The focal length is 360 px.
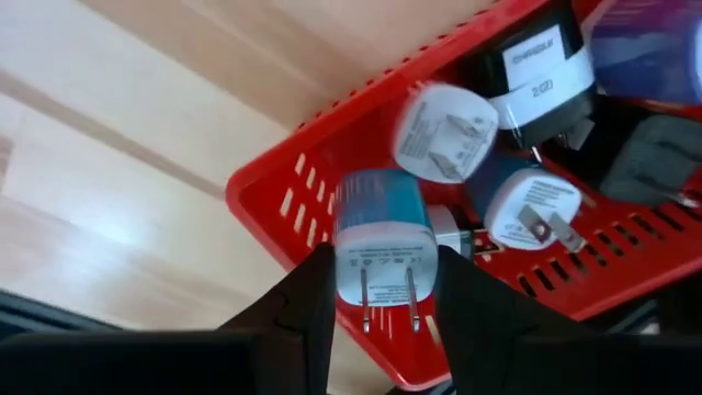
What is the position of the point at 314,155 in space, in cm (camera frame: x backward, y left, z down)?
(-14.3, 1.5, -1.8)

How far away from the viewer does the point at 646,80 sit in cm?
10.8

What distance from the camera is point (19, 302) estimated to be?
17.0 centimetres

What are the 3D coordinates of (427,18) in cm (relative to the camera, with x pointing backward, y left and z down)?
(-12.8, -2.7, -6.6)

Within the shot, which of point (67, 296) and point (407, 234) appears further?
point (67, 296)

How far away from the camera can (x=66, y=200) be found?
5.79 inches

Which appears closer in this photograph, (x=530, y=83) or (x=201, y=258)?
(x=530, y=83)

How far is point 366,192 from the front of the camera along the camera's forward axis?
0.355 feet

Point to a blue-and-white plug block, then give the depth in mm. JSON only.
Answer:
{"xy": [378, 235], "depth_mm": 94}

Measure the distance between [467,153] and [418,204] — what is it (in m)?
0.02

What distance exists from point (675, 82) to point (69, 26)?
0.19 m

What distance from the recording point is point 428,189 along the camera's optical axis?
157 millimetres

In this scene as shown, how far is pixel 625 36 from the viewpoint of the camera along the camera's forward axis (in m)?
0.11

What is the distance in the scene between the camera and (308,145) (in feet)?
0.30

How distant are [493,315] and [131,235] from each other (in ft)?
0.51

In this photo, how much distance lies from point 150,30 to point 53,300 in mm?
141

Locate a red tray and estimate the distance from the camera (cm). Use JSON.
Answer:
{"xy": [275, 191], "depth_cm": 11.2}

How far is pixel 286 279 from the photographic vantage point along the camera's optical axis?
8.1 centimetres

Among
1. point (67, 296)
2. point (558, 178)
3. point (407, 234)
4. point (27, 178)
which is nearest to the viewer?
point (407, 234)
